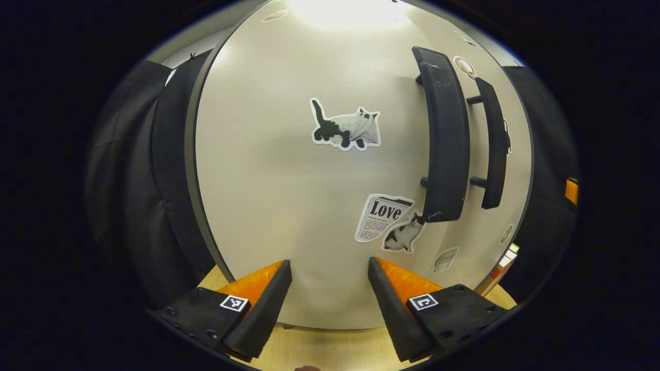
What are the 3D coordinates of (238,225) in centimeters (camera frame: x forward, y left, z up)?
(14.7, 9.2, -4.4)

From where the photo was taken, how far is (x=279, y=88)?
10.7 cm

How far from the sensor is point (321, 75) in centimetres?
10.2

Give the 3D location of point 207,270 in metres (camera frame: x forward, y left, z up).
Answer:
(0.640, 0.699, -0.539)

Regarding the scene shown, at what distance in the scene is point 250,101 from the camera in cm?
11.1

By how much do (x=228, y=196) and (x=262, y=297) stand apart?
108 mm

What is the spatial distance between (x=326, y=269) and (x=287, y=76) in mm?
214

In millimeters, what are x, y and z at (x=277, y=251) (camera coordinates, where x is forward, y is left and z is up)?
(154, 53, -75)

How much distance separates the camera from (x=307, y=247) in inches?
5.89

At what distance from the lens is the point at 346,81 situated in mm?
103

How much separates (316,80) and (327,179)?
9.2 centimetres

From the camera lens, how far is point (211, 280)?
16.53 inches

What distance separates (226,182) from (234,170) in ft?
0.057

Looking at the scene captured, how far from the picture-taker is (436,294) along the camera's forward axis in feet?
0.198

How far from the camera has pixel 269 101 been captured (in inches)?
4.36

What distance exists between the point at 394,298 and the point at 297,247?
0.105 metres

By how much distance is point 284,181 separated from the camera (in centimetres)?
13.0
